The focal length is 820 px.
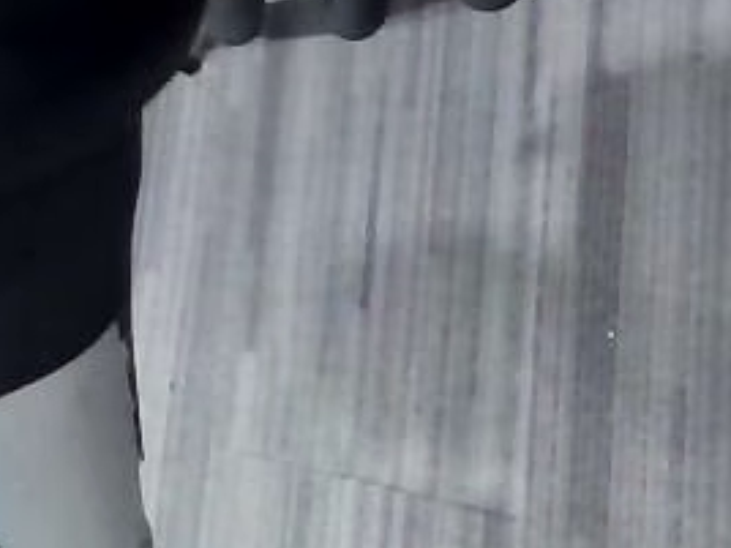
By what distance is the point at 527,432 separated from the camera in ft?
2.08

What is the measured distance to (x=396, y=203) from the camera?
27.90 inches

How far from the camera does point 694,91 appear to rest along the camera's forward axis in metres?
0.61

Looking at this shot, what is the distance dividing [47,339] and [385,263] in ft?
2.12

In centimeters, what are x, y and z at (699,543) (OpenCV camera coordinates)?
(20.7, 16.8, 57.9)

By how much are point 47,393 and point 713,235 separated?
59.0 cm

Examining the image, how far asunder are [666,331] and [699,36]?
0.684 ft

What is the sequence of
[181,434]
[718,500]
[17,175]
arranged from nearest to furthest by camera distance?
[17,175] < [718,500] < [181,434]

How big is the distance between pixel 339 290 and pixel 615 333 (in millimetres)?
224

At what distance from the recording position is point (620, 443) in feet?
1.99

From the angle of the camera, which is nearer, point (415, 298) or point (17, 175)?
point (17, 175)

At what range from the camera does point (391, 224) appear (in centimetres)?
70.9

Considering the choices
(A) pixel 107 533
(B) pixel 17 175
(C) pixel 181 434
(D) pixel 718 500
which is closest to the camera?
(B) pixel 17 175

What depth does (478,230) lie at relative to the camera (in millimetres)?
671

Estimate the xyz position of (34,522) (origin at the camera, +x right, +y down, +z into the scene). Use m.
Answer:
(-0.029, 0.022, 0.070)

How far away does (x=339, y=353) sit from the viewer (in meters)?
0.72

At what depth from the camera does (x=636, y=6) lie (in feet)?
2.09

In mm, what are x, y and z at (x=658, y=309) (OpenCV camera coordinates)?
(196, 21, 606)

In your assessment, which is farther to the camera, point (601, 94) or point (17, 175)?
point (601, 94)

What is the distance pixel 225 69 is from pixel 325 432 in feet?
1.27

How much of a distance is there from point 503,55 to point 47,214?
662 millimetres

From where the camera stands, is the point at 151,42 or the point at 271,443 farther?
the point at 271,443

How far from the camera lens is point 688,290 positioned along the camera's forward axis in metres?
0.60
